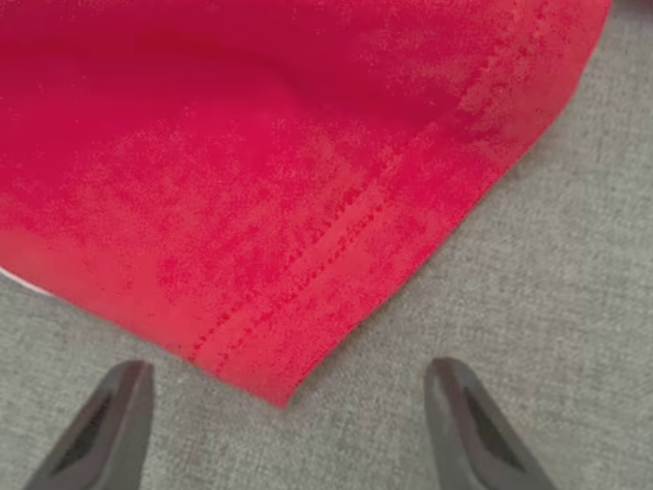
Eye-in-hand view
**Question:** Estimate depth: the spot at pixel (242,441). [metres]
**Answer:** 0.122 m

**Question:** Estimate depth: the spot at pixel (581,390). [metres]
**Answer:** 0.121 m

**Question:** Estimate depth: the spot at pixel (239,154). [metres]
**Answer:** 0.133 m

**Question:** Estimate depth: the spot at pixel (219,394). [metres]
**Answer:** 0.127 m

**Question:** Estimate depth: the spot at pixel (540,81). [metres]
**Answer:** 0.123 m

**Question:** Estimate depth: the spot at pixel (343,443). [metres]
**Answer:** 0.121 m

